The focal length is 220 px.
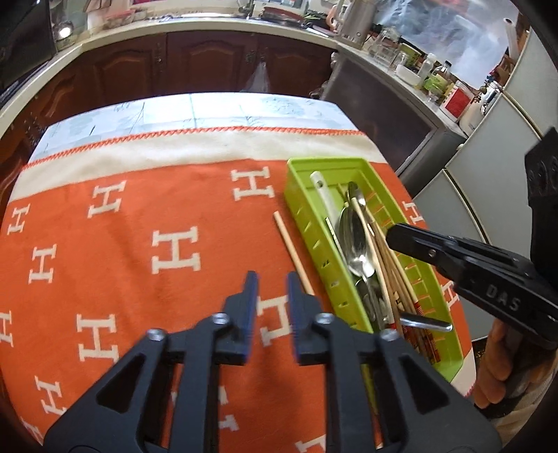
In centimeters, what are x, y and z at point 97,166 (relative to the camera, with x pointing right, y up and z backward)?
(-22.9, 6.8, -20.2)

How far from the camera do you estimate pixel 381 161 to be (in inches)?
13.81

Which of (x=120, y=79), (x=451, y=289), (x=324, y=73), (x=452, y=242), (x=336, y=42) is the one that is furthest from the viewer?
(x=324, y=73)

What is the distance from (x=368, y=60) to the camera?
0.607 m

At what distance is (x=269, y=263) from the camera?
0.199 m

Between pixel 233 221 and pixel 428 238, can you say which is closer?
pixel 428 238

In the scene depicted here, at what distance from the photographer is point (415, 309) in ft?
0.636

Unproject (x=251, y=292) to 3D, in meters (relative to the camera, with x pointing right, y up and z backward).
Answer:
(-0.010, -0.035, -0.097)

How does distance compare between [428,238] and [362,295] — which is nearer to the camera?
[428,238]

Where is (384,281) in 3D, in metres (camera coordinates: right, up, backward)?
(0.115, -0.065, -0.196)

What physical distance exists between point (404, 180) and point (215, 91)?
0.820 m

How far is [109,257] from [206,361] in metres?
0.172

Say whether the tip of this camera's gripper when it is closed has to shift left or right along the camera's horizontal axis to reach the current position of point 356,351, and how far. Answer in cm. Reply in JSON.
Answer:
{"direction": "right", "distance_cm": 2.7}

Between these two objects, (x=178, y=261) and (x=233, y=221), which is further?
(x=233, y=221)

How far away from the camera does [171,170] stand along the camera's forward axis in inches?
8.91

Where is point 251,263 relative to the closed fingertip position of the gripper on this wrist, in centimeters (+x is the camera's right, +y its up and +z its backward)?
(-2.0, -0.6, -6.4)

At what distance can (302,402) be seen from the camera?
0.133 metres

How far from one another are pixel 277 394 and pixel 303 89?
43.46 inches

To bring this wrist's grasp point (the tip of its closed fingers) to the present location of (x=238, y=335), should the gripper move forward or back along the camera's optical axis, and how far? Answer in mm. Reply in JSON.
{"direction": "back", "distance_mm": 60}

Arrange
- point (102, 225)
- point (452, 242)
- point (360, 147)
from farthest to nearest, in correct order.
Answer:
1. point (360, 147)
2. point (102, 225)
3. point (452, 242)

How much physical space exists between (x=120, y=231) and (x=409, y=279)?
32.1 cm

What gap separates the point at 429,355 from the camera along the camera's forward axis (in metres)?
0.161

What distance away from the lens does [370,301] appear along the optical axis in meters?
0.188

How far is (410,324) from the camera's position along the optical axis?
6.73 inches

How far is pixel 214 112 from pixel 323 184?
0.229m

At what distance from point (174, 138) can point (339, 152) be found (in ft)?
0.821

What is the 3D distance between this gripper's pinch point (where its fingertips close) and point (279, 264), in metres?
0.070
